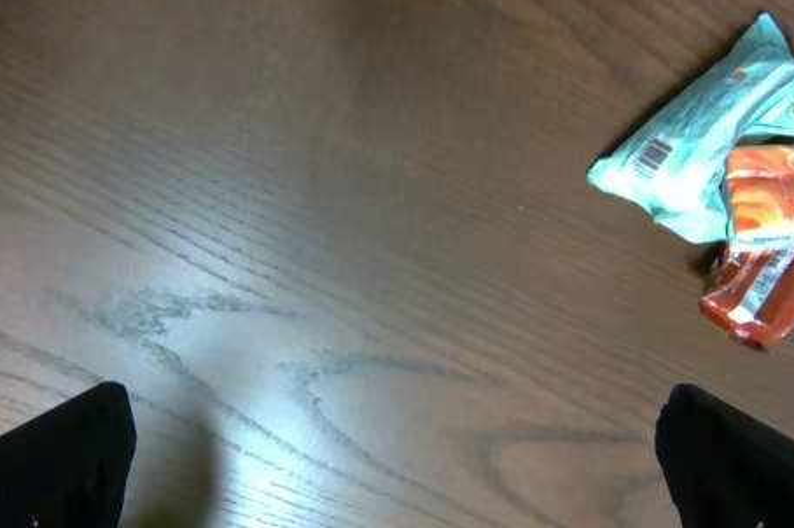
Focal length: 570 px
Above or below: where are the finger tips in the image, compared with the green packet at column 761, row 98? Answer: below
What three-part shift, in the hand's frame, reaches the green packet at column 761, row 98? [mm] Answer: right by 173, up by 4 and forward by 192
